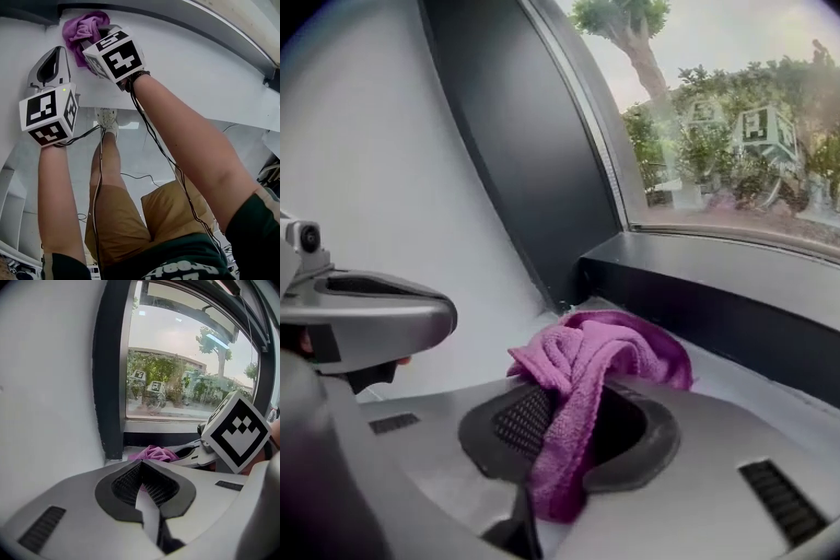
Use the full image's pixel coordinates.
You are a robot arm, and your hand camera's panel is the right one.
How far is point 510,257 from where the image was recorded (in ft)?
0.586

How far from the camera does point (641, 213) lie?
179mm

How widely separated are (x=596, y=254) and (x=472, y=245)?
0.126 meters

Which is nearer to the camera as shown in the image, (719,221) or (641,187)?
(719,221)

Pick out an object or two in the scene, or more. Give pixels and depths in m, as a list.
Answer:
- upright post (522, 165): 0.122 m

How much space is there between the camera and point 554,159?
0.133 m

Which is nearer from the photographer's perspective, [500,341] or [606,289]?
[606,289]

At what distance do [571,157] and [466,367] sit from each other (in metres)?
0.261

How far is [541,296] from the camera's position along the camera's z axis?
206 mm

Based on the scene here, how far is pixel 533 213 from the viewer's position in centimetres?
13.7

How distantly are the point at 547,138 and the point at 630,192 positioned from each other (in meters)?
0.111

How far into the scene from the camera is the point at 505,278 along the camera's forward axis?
0.182 metres

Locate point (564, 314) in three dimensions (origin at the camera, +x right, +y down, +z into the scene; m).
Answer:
(0.004, 0.038, 0.178)

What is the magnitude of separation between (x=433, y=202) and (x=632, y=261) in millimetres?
189

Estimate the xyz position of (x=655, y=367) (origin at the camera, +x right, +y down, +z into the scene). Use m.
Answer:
(0.068, 0.063, 0.098)

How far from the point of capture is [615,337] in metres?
0.098

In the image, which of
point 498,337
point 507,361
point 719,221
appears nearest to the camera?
point 719,221

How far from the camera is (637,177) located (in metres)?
0.162
